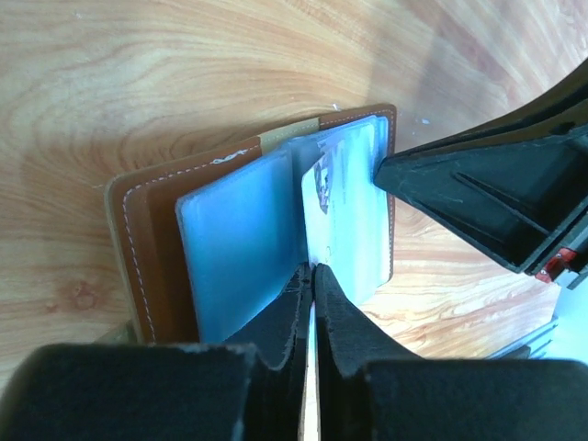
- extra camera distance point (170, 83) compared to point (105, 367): 3.7 inches
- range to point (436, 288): 12.0 inches
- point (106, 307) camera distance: 5.2 inches
